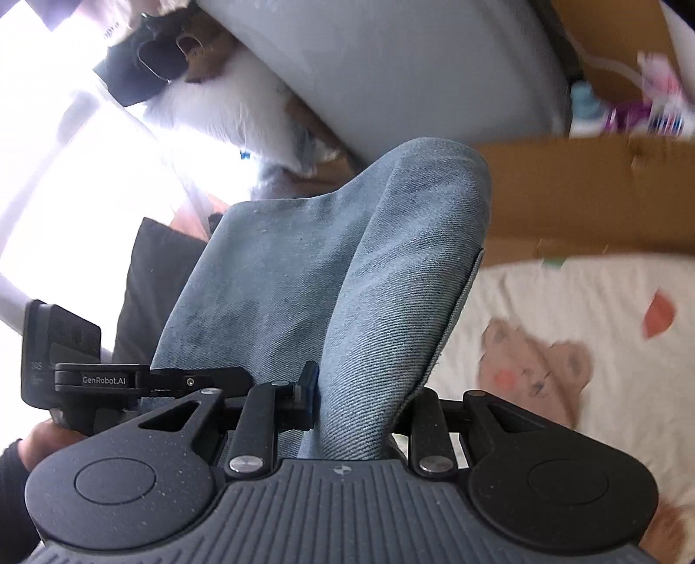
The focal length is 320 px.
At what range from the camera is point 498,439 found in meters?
0.06

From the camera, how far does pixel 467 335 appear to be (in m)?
0.55

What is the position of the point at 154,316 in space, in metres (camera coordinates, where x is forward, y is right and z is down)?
(0.721, -0.477, 0.040)

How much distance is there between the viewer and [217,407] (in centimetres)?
8.3

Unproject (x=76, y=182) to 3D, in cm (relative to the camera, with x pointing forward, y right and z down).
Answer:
(60.6, -71.3, -31.3)

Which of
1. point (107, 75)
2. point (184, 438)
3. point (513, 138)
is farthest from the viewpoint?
point (107, 75)

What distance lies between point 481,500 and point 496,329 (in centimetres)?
51.8

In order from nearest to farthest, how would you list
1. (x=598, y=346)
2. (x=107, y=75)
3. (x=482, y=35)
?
1. (x=482, y=35)
2. (x=598, y=346)
3. (x=107, y=75)

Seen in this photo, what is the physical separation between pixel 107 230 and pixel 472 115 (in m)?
0.89

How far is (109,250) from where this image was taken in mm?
709

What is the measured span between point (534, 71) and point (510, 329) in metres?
0.42

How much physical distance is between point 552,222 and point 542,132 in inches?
6.29

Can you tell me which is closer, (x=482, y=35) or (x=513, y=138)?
(x=482, y=35)

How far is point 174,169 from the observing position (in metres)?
0.76

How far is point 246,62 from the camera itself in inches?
21.27

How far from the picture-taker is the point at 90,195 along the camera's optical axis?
2.103 feet

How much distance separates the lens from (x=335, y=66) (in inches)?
18.89

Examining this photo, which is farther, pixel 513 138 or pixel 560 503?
pixel 513 138

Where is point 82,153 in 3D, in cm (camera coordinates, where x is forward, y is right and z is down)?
(59.1, -69.9, -39.2)

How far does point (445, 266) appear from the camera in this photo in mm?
99

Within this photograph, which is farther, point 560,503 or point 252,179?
point 252,179

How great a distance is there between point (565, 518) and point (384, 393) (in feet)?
0.20

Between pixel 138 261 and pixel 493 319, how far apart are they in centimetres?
82.6
